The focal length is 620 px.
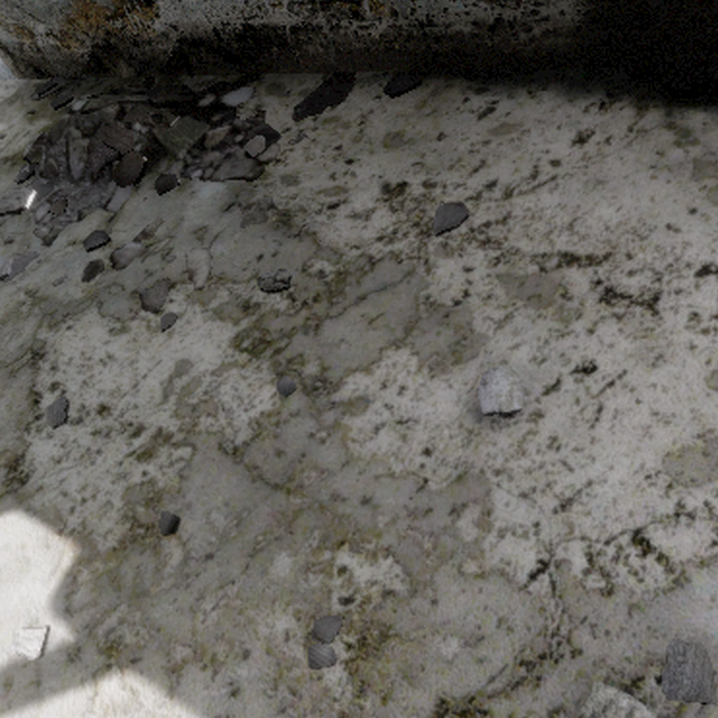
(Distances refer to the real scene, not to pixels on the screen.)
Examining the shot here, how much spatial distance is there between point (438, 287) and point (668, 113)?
1.25 meters

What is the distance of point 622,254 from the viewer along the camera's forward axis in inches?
98.9

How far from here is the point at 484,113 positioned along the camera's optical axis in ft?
10.6

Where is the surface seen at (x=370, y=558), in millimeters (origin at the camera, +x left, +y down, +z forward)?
(-36, 695, 2089)

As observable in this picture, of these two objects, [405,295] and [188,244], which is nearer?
[405,295]

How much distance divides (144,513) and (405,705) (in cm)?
129

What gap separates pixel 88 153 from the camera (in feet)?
13.1

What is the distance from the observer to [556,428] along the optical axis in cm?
217

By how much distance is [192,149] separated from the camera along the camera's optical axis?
385 centimetres

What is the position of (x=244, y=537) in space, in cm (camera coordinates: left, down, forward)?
(44, 68, 227)

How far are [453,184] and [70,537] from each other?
2.33 meters

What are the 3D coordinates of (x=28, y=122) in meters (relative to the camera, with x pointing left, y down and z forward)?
(2.57, -1.81, 4.82)

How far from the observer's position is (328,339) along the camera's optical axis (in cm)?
270

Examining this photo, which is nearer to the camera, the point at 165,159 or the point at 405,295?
the point at 405,295

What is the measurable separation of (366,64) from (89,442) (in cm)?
259

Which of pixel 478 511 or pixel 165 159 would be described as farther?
pixel 165 159

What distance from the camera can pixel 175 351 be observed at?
9.65 feet

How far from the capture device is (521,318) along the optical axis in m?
2.48

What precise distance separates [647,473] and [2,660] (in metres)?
2.47

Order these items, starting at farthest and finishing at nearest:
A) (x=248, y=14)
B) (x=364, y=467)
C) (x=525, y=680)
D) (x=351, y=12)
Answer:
(x=248, y=14)
(x=351, y=12)
(x=364, y=467)
(x=525, y=680)

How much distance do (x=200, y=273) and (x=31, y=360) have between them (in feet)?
3.39

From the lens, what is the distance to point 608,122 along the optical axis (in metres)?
2.94

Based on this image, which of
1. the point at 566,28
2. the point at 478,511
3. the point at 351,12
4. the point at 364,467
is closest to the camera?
the point at 478,511
